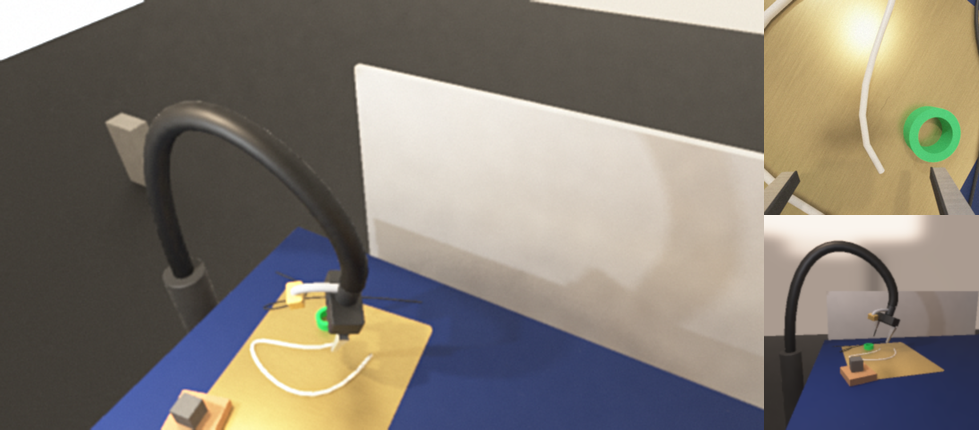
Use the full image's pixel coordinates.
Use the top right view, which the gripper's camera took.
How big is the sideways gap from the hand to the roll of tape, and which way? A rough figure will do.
0.07 m right
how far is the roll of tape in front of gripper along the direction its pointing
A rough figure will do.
about 0.06 m
